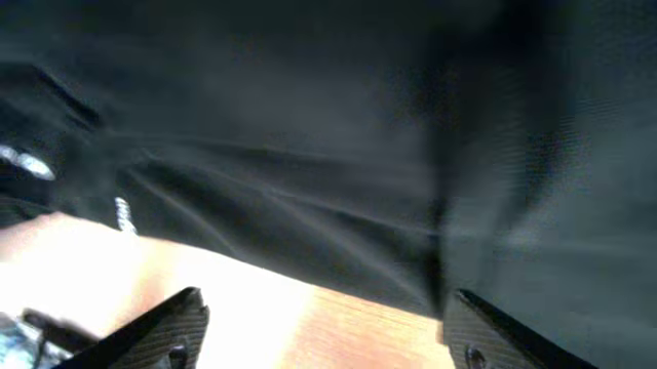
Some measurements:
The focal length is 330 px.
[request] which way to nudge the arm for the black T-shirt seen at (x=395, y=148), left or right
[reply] right
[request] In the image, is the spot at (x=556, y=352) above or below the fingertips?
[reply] below
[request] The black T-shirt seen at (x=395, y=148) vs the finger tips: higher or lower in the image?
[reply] higher
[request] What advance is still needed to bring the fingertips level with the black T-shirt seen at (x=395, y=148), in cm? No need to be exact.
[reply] 6
